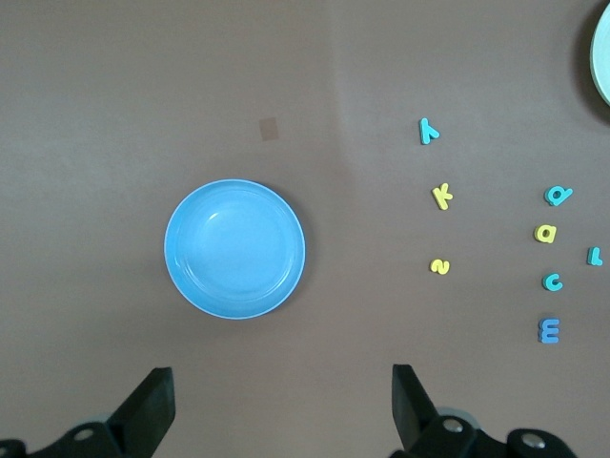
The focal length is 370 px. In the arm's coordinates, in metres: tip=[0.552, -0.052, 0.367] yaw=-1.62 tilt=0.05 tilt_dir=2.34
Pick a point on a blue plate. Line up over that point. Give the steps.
Blue plate: pixel (235, 249)
Spot straight below the gripper: (310, 243)
Offset right in the image ~ -0.108 m
Offset up in the image ~ -0.007 m
Image right, in the arm's axes = (cos(yaw), sin(yaw)) = (cos(-1.62), sin(-1.62)) = (-0.049, -0.999)
Image up, in the arm's axes = (-sin(yaw), cos(yaw)) = (0.999, -0.049)
Move = offset right * image right + offset up * image up = -0.108 * (-0.049, -0.999) + (-0.007) * (0.999, -0.049) = (-0.002, 0.108) m
Goal = tip + move = (0.552, -0.052) + (-0.002, 0.108) = (0.550, 0.056) m
Length of the move = sqrt((-0.002)**2 + 0.108**2) = 0.108 m
Lined up before moving (within 0.02 m)? 0.108 >= 0.02, so no
